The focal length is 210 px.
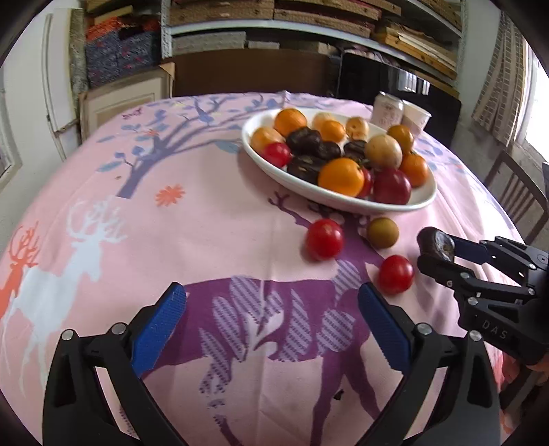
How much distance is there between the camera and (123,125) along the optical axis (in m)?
0.345

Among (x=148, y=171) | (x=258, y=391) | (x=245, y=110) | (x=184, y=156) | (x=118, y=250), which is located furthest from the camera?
(x=245, y=110)

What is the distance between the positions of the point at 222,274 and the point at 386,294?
4.86 inches

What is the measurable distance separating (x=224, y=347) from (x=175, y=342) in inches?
1.24

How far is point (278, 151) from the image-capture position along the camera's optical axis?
0.626 feet

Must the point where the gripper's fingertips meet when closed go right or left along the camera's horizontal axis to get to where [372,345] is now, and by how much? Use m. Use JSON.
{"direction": "right", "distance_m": 0.068}

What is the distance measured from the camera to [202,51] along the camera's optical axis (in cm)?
76.1

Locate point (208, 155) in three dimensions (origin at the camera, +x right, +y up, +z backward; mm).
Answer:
(-78, 88, -246)

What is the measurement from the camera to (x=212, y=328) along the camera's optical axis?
11.7cm

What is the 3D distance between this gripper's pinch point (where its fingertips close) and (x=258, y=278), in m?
0.016

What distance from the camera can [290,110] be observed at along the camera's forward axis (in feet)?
0.867

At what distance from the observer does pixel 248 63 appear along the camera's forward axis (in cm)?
84.0

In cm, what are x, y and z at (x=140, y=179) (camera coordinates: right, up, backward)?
(-15.4, 5.5, -21.1)

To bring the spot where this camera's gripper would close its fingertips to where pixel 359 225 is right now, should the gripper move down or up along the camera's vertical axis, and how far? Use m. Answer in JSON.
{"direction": "up", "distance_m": 0.035}

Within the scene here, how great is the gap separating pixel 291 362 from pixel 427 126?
151.3cm

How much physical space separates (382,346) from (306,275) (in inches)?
3.10

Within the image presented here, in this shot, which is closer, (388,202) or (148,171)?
(388,202)

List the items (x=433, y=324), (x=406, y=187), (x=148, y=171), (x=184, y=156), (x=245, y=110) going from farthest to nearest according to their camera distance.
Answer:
(x=245, y=110)
(x=184, y=156)
(x=148, y=171)
(x=406, y=187)
(x=433, y=324)

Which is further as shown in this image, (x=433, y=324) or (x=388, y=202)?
(x=388, y=202)

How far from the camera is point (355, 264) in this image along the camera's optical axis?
15.6 centimetres

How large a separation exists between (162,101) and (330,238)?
564 mm

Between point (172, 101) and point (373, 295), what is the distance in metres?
0.566

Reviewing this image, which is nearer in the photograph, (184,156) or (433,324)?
(433,324)

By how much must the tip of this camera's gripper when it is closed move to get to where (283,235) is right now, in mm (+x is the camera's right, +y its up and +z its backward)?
(10, 27, -38)

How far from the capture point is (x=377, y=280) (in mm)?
147

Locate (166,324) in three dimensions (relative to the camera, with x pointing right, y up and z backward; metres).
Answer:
(-0.051, -0.048, -0.087)

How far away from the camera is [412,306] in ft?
0.430
